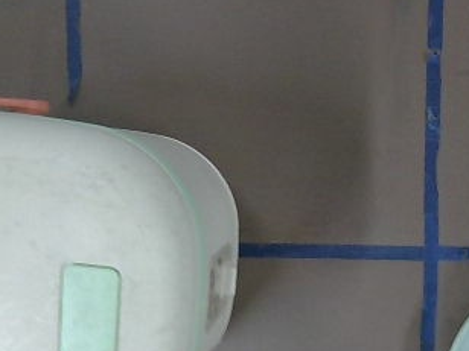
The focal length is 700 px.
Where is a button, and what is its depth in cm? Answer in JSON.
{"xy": [92, 287], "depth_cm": 30.8}
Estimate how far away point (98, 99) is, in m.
0.482
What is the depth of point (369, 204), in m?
0.480
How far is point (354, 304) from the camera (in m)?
0.490
